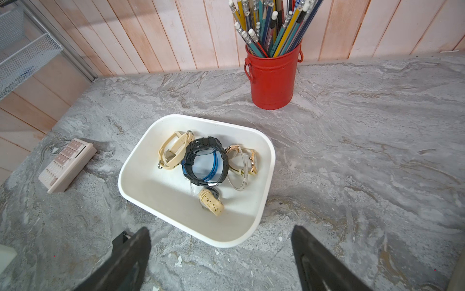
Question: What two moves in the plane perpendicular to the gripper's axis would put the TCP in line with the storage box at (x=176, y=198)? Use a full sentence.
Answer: Move the gripper 89 mm to the left and 134 mm down.

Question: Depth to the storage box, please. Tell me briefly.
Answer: The storage box sits about 304 mm away.

